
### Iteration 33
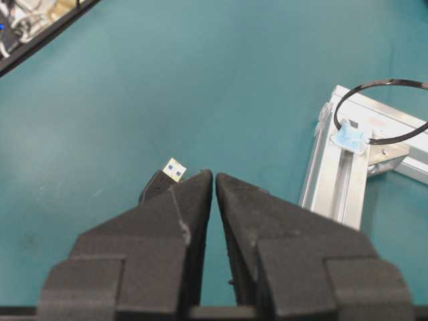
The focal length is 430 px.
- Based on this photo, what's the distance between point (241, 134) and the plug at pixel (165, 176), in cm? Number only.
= 7.0

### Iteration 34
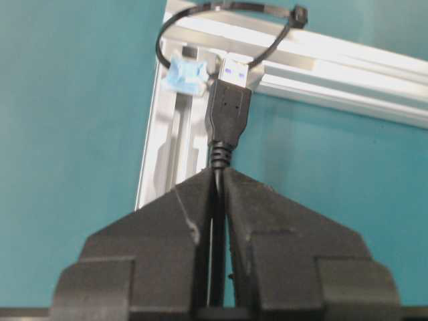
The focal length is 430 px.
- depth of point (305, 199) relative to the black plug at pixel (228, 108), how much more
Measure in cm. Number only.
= 7.5
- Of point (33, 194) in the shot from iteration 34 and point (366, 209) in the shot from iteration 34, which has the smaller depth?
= point (33, 194) in the shot from iteration 34

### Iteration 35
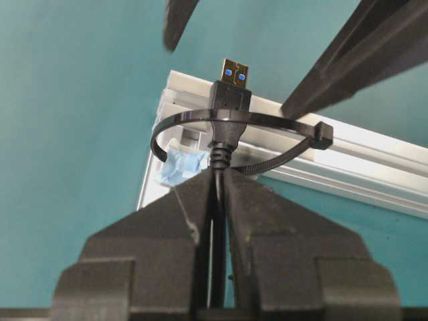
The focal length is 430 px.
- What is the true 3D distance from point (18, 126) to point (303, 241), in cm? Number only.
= 16.3
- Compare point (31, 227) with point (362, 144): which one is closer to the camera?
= point (31, 227)
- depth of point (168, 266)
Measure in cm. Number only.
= 7.3

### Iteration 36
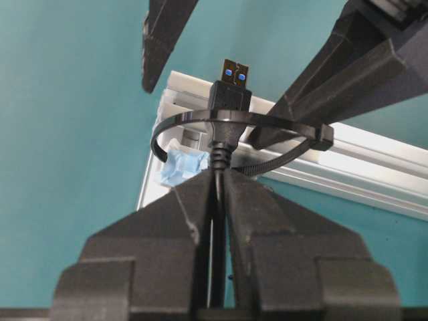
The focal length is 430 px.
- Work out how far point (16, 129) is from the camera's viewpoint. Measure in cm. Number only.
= 19.8
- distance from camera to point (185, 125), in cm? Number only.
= 19.0
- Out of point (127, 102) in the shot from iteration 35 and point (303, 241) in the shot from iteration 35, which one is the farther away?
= point (127, 102) in the shot from iteration 35
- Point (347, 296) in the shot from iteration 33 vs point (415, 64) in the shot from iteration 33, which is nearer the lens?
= point (347, 296) in the shot from iteration 33
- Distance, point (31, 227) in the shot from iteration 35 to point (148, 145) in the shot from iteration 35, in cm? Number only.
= 6.5
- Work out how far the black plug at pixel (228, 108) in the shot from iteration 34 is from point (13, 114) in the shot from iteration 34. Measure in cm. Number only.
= 11.6
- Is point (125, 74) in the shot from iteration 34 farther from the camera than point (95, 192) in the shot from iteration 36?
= Yes
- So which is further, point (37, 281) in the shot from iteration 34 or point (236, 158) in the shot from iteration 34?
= point (236, 158) in the shot from iteration 34
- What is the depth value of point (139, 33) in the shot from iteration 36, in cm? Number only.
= 23.6
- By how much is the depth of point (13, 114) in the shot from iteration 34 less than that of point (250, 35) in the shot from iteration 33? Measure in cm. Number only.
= 14.7
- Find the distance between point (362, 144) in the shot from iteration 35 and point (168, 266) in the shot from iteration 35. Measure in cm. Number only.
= 16.7
